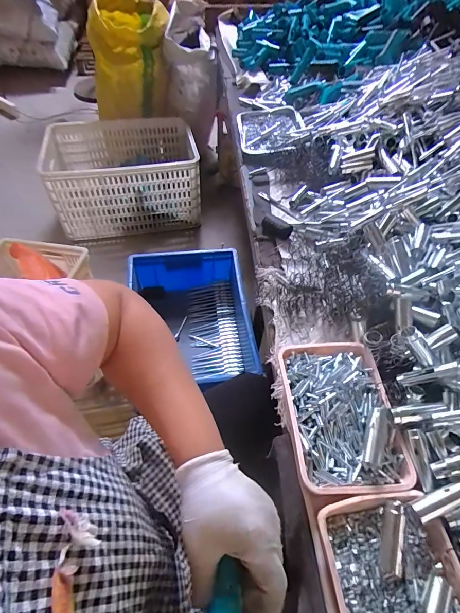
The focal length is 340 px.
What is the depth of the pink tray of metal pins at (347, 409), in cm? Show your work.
Endpoints: (327, 343), (362, 493)
Physical size ≈ 20.8 cm
Apparent size = √((362 - 327)² + (493 - 343)²) = 154 px
Distance from the camera = focal length × physical size / apparent size = 340 × 20.8 / 154 = 45.9 cm
